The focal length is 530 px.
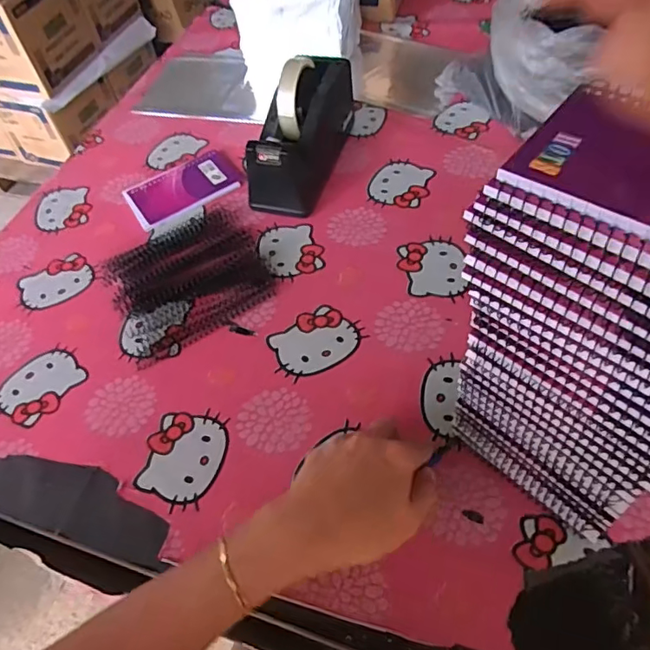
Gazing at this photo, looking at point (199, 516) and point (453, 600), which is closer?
point (453, 600)

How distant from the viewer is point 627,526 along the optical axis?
40.2cm

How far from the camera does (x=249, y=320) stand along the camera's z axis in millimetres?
554

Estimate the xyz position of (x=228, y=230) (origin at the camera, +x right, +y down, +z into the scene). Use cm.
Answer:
(-11.4, -11.1, 63.3)

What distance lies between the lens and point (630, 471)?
0.305m

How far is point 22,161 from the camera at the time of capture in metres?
2.213

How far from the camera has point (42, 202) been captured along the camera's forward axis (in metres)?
0.712

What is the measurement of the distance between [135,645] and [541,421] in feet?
0.890

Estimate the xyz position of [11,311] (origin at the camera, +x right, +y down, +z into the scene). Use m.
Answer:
(-0.350, -0.015, 0.598)

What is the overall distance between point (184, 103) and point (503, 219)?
0.779 m

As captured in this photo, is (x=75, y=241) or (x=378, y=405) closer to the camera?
(x=378, y=405)

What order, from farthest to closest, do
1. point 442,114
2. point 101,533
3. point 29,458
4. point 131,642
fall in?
point 442,114 > point 29,458 > point 101,533 > point 131,642

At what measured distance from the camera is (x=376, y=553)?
1.080 feet

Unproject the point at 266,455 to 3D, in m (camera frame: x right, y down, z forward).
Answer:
(-0.051, 0.113, 0.464)

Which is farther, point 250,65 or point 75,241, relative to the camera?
point 250,65

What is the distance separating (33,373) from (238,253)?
245 mm

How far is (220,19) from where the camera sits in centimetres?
100.9

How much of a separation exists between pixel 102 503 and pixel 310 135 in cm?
43.6

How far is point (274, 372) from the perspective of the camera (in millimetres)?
515

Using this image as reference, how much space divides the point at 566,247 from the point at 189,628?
279 millimetres

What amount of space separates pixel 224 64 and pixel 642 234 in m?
0.833

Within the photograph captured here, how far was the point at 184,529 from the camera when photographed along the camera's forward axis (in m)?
0.435

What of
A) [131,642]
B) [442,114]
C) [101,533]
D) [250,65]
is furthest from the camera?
[250,65]
